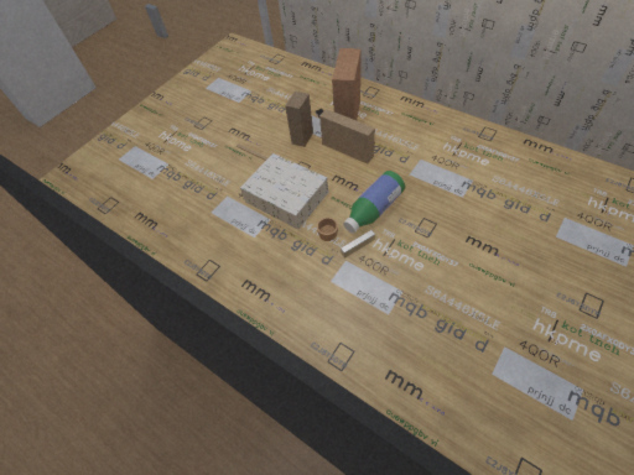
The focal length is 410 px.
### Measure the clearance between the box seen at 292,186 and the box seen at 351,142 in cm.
12 cm

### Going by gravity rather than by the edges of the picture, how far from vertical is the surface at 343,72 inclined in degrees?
90 deg

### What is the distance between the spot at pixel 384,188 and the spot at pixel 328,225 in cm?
14 cm

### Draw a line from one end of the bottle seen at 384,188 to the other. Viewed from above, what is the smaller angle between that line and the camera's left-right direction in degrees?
49 deg

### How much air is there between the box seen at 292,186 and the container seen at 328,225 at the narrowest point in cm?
4 cm

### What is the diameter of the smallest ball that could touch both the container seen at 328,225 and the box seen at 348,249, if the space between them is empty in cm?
3 cm

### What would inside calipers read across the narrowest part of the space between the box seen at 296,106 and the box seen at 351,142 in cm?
4 cm

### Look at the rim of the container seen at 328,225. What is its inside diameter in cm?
4 cm

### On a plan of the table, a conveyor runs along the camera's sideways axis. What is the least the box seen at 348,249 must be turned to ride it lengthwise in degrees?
33 deg

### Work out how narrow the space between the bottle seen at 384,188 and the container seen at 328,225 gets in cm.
1 cm

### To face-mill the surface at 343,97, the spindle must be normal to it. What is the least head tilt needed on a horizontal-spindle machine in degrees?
0 deg

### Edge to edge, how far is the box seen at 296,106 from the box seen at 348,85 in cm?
5 cm

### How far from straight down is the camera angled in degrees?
34 deg

